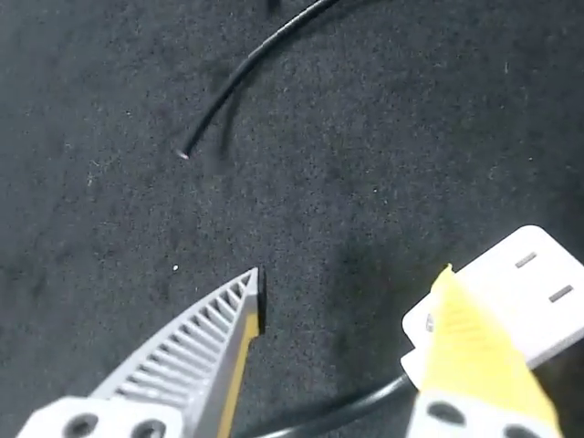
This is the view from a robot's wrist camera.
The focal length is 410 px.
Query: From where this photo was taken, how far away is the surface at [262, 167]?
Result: about 6.5 inches
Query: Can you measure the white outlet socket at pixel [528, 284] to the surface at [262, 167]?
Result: about 3.9 inches
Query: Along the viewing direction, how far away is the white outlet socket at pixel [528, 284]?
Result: about 4.5 inches
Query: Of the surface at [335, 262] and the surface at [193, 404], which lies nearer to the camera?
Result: the surface at [193, 404]
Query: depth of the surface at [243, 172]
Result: about 6.6 inches
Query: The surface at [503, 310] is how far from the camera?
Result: about 4.5 inches
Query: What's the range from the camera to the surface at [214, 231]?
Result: about 6.6 inches
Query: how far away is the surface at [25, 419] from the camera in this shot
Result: about 7.3 inches
